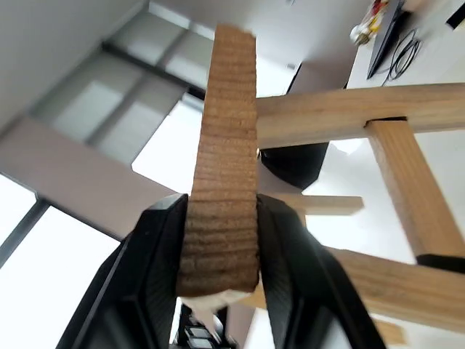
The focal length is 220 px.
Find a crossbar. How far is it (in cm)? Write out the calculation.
Location: (404, 185)
Endpoints: (380, 122), (443, 255)
Span in pixels = √((443 − 380)² + (255 − 122)²) = 147 px
Real span ≈ 7.8 cm
Depth = focal length × real span / span in pixels = 220 × 7.8 / 147 = 11.7 cm
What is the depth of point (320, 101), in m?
0.126
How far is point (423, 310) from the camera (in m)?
0.095
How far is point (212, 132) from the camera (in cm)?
10.5
